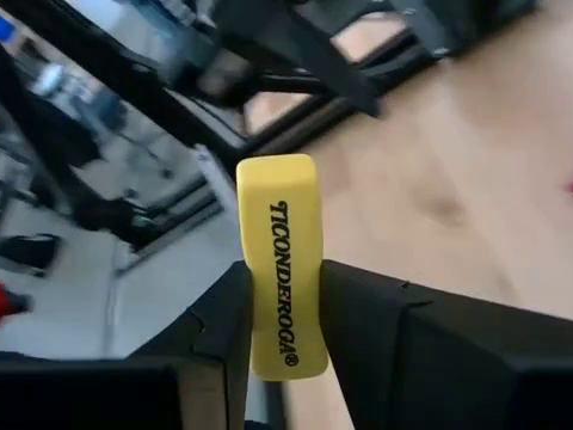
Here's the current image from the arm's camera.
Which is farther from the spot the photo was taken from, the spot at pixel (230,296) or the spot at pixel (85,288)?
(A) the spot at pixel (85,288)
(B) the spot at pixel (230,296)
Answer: (A) the spot at pixel (85,288)
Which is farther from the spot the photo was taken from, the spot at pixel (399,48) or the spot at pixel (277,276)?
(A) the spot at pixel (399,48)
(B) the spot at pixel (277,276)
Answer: (A) the spot at pixel (399,48)
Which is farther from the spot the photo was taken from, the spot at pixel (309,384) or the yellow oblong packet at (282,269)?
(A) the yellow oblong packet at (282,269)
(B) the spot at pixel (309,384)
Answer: (B) the spot at pixel (309,384)
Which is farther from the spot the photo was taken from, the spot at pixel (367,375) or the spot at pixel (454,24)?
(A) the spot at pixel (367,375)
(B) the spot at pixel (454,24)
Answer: (B) the spot at pixel (454,24)
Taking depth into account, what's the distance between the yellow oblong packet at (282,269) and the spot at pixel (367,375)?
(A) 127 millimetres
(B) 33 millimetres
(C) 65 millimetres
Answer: (B) 33 millimetres
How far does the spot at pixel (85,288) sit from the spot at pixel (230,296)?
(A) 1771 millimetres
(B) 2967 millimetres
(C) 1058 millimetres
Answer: (B) 2967 millimetres
